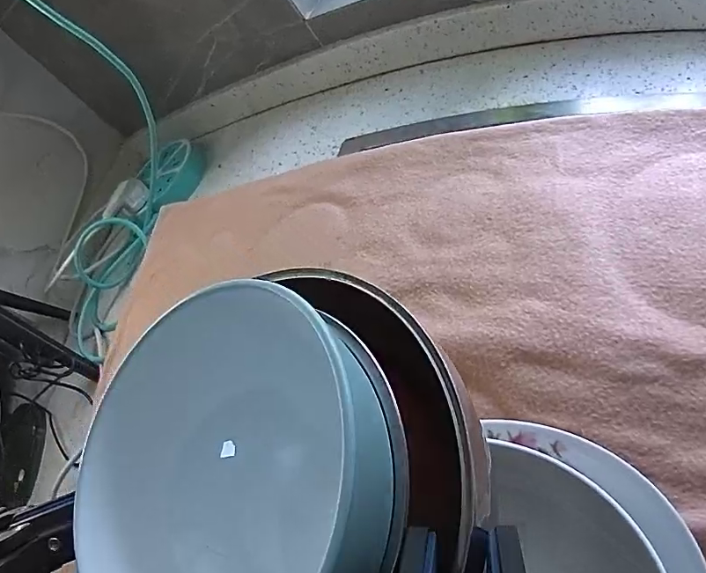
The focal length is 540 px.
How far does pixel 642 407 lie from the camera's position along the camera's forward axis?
21.5 cm

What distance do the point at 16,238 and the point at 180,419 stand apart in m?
0.585

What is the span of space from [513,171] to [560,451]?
0.191m

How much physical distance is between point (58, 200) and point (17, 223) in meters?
0.067

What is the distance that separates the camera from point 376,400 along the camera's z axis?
0.118 metres

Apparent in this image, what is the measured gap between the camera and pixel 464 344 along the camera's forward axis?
27.6cm

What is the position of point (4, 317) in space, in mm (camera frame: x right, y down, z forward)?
(-365, 10, 483)

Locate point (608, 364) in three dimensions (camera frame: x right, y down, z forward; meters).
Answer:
(0.118, 0.034, 0.230)

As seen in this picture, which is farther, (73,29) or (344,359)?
(73,29)

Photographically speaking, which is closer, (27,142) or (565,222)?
(565,222)

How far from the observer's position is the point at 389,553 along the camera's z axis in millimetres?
106

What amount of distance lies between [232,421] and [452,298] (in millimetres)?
180

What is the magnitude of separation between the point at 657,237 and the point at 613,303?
4.9cm

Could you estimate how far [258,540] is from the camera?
0.132 m

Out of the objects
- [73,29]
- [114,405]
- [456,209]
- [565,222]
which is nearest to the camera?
[114,405]

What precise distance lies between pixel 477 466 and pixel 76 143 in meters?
0.728

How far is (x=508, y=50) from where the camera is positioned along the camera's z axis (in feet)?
1.522

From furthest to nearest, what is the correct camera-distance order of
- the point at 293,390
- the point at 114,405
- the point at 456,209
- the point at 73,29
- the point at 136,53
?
1. the point at 136,53
2. the point at 73,29
3. the point at 456,209
4. the point at 114,405
5. the point at 293,390

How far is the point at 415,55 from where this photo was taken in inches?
19.87

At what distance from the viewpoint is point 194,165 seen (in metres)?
0.611

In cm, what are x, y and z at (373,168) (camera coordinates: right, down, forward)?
(1.3, -8.8, 40.0)

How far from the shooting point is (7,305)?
524 millimetres

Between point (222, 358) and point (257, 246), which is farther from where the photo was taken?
point (257, 246)
